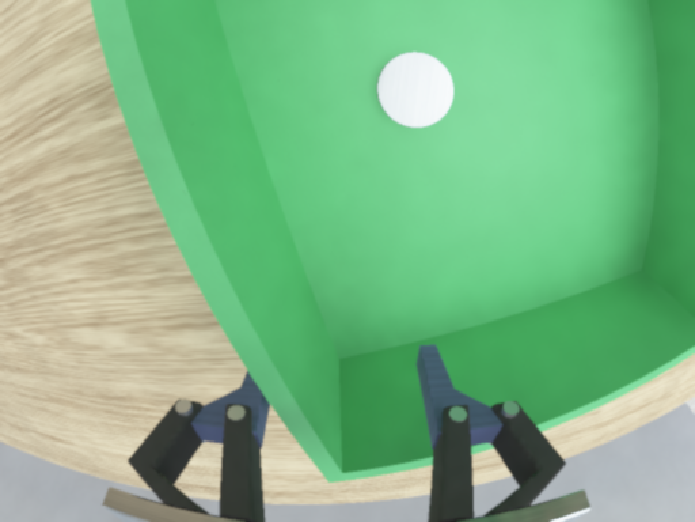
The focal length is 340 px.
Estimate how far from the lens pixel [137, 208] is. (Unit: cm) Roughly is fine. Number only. 12
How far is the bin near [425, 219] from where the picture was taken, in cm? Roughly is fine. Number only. 12
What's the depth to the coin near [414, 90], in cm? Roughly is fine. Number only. 10
